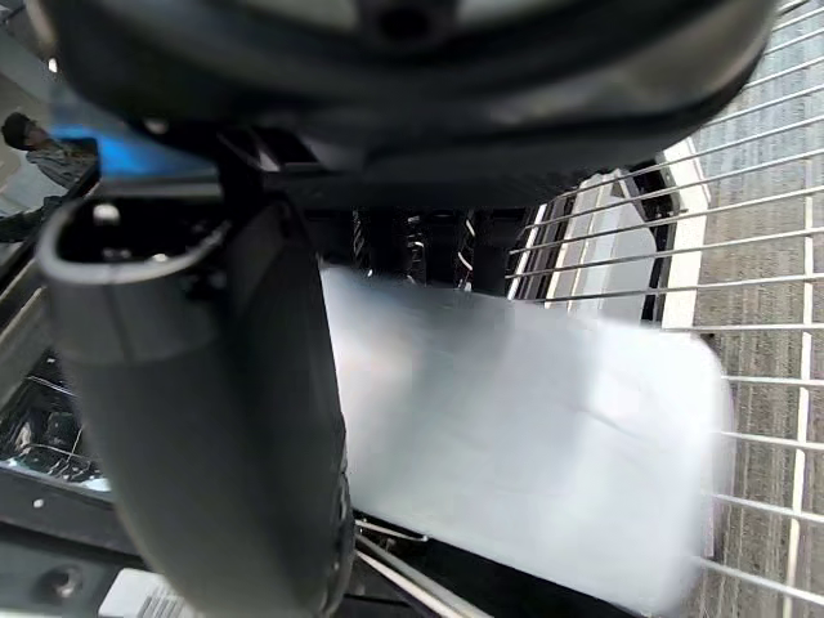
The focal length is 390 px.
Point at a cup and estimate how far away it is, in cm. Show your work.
Pixel: (516, 424)
Endpoints: (491, 559), (539, 306)
Size in the image = sqrt((539 - 491)**2 + (559 - 306)**2) = 258 px
Real size ~ 6.4 cm
Distance = focal length * real size / size in the image = 390 * 6.4 / 258 = 9.7 cm
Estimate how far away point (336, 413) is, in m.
0.078
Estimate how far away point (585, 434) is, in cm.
9.9
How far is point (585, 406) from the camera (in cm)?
9.9
